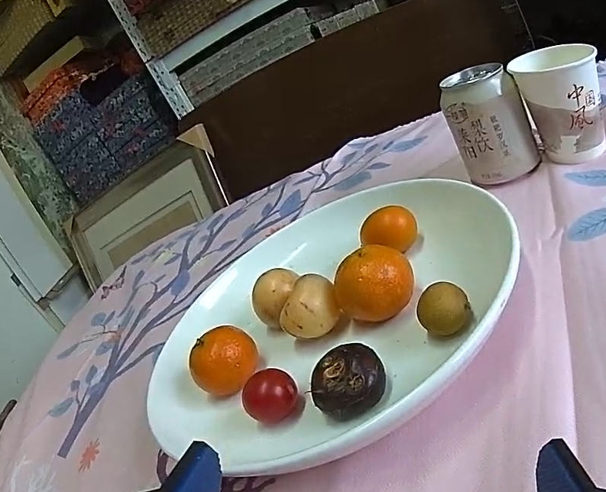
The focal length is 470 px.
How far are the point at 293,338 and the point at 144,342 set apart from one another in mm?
209

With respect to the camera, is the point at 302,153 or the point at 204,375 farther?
the point at 302,153

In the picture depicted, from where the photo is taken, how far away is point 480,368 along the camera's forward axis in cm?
21.2

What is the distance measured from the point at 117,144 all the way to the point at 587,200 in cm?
148.0

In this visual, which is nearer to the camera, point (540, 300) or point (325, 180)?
point (540, 300)

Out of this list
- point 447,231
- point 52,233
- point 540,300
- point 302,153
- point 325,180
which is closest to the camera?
point 540,300

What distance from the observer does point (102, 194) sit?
151.7cm

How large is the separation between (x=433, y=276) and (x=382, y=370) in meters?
0.089

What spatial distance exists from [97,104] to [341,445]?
1.570 m

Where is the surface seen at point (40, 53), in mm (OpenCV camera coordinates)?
(-971, -725, 1420)

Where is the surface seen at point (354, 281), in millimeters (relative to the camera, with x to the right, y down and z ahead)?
(29, 20, 264)

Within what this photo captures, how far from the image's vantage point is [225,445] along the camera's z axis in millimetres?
247

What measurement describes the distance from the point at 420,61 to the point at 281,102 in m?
0.364

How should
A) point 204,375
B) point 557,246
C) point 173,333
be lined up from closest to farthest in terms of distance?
point 557,246
point 204,375
point 173,333

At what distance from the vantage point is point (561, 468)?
8.3cm

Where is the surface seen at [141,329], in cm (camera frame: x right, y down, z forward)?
(-17.4, 8.3, 47.8)

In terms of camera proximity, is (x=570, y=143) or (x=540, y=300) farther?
(x=570, y=143)

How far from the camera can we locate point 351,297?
26.4cm

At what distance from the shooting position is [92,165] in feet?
5.028

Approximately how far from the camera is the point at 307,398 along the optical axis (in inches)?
9.88

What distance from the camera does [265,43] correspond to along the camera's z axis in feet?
3.859

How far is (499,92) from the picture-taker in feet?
1.051

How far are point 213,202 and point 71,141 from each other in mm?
669
